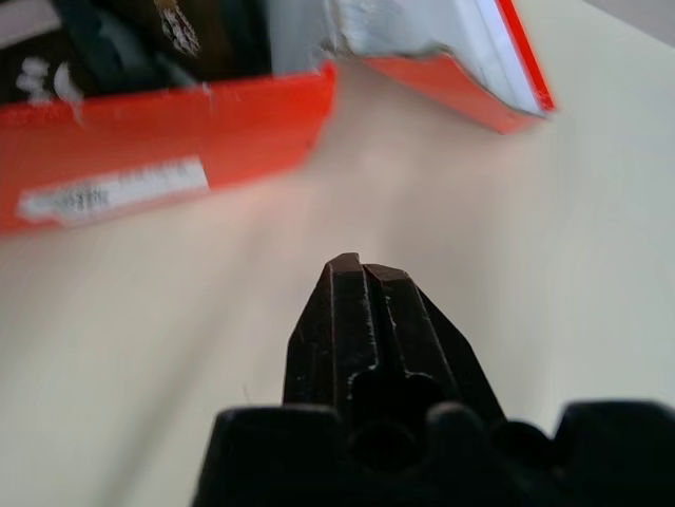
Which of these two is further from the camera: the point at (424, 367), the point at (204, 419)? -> The point at (204, 419).
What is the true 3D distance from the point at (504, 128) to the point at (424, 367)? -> 18.3 cm.
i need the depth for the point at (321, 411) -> 5.6 cm.
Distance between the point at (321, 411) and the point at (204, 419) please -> 11.5 cm.
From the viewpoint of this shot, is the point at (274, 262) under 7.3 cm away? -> No.
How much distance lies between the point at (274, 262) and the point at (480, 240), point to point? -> 9.8 cm.
